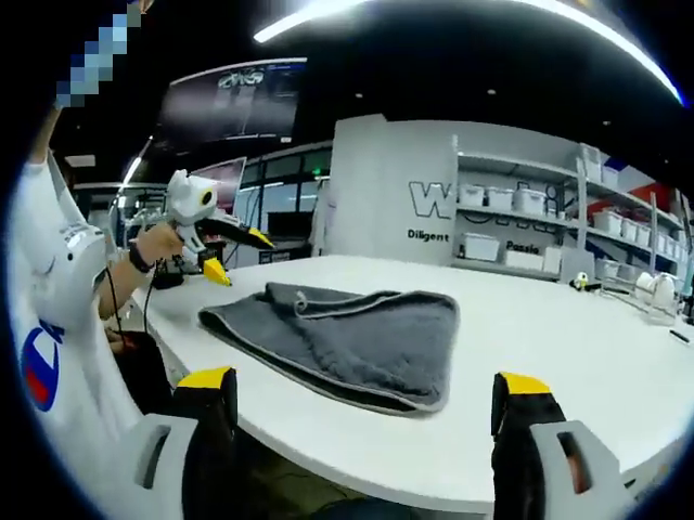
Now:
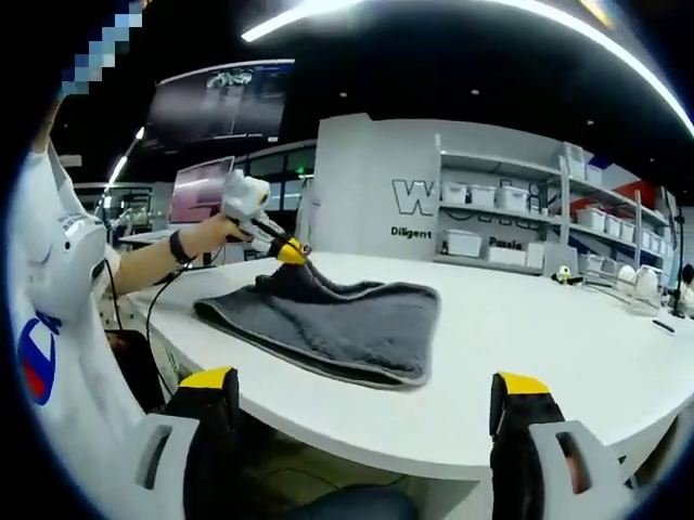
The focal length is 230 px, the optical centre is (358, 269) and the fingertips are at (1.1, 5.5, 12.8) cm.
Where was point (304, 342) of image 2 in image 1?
[313, 360]
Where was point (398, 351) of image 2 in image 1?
[415, 372]
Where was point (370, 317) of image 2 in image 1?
[384, 330]
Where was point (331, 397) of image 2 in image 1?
[340, 422]
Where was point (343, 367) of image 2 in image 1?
[354, 391]
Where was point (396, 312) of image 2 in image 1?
[413, 324]
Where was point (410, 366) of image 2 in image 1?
[427, 390]
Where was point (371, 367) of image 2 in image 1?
[384, 392]
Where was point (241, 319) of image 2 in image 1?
[248, 331]
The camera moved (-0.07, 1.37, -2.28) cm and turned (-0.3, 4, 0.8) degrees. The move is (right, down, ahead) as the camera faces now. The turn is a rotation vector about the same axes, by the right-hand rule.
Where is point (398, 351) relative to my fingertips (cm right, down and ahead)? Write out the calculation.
Same point in image 1: (415, 372)
Lens distortion: too large to triangulate
Depth by eye ≈ 25.6 cm
Right of the camera ≈ 4.7 cm
Down from the camera ≈ 9.7 cm
From the fingertips = (right, down, depth) - fingertips = (4.7, 9.7, 25.6) - (1.1, 5.5, 12.8) = (3.6, 4.2, 12.8) cm
Is that point where the fingertips would close? no
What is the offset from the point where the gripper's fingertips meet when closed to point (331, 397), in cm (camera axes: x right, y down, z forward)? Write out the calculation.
Same point in image 1: (340, 422)
Lens distortion: too large to triangulate
Depth by eye ≈ 18.5 cm
Right of the camera ≈ -2.5 cm
Down from the camera ≈ 11.6 cm
From the fingertips = (right, down, depth) - fingertips = (-2.5, 11.6, 18.5) - (1.1, 5.5, 12.8) = (-3.6, 6.1, 5.7) cm
Is that point where the fingertips would close? no
